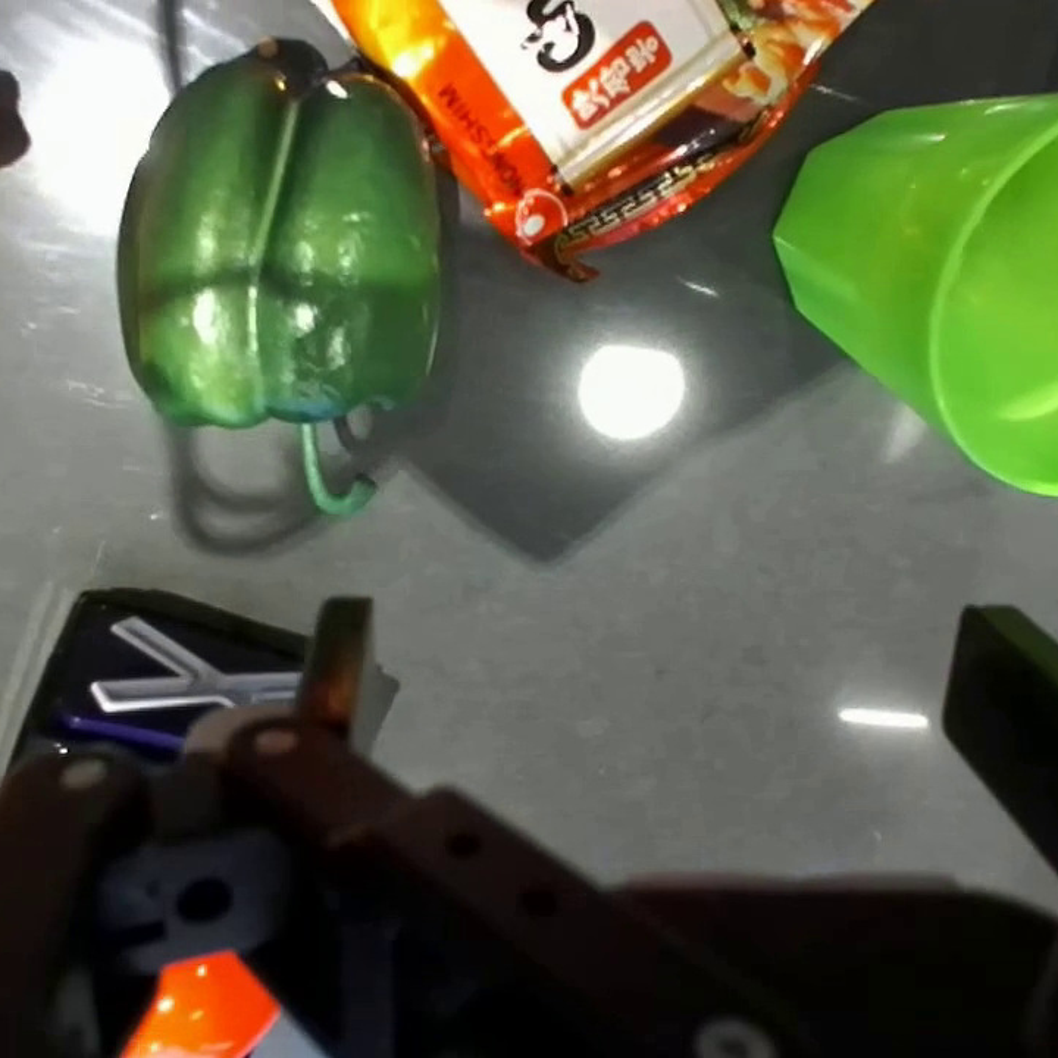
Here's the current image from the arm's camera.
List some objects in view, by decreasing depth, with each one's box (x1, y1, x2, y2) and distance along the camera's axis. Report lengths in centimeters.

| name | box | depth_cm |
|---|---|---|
| orange snack packet | [334, 0, 870, 279] | 27.6 |
| green bell pepper | [118, 41, 442, 514] | 23.2 |

